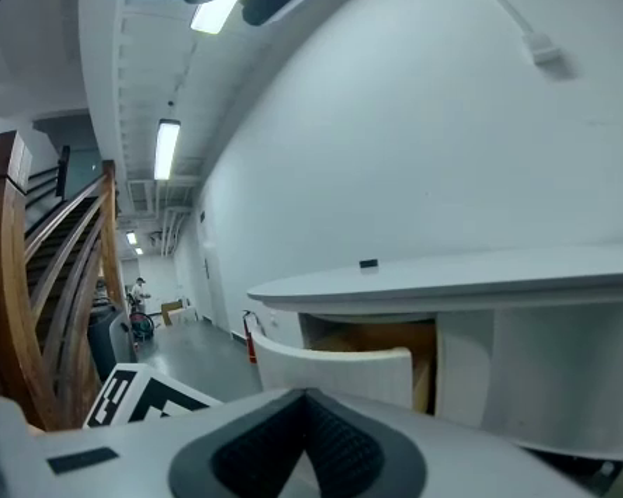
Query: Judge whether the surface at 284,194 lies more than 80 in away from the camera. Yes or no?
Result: No
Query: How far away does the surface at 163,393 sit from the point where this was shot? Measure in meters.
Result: Approximately 0.106 m
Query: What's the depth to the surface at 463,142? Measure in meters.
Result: Approximately 0.573 m
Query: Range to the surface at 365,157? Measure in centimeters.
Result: Approximately 86.1 cm
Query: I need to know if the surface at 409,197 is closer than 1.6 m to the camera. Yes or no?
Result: Yes
